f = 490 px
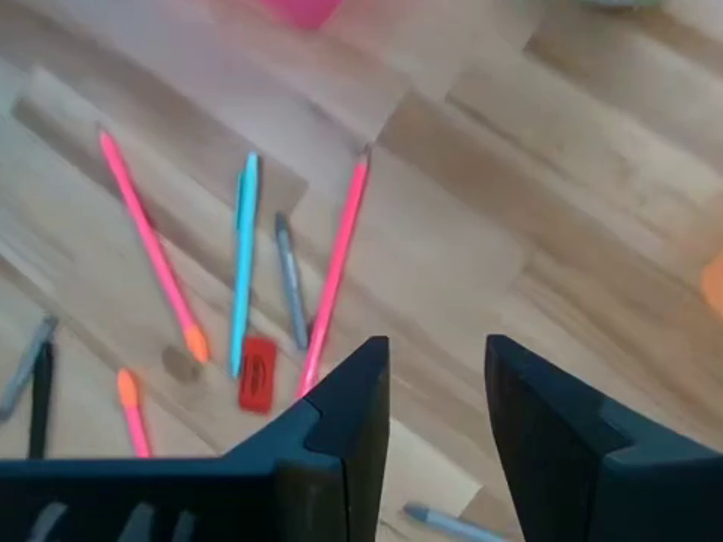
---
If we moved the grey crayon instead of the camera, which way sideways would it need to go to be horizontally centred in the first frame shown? right
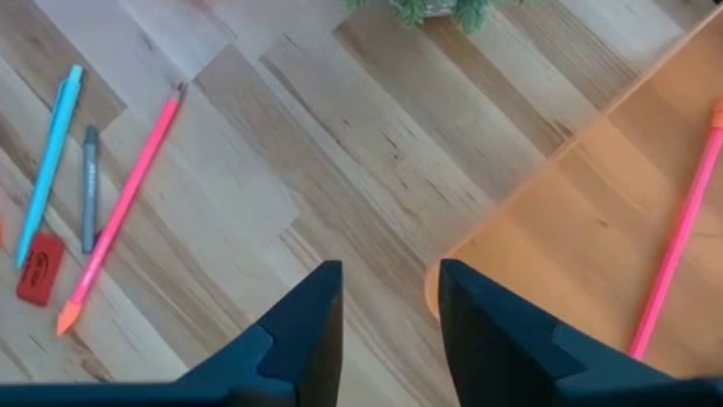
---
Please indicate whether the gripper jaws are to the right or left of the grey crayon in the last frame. right
